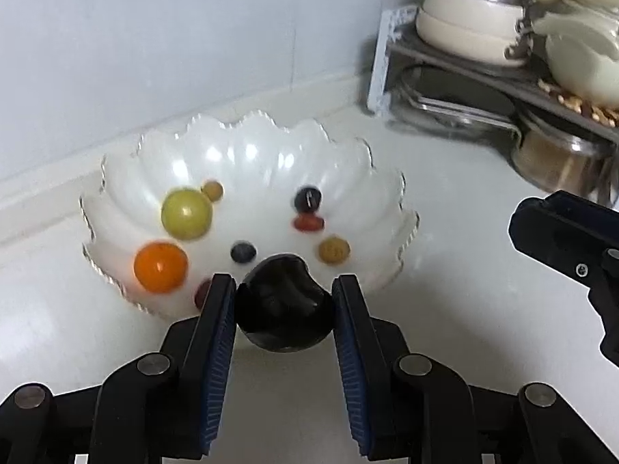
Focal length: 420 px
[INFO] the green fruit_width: 4.6 cm.
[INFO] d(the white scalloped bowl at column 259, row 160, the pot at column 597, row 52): 40.8 cm.
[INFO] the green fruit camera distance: 36.2 cm.
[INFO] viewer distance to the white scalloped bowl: 45.6 cm.
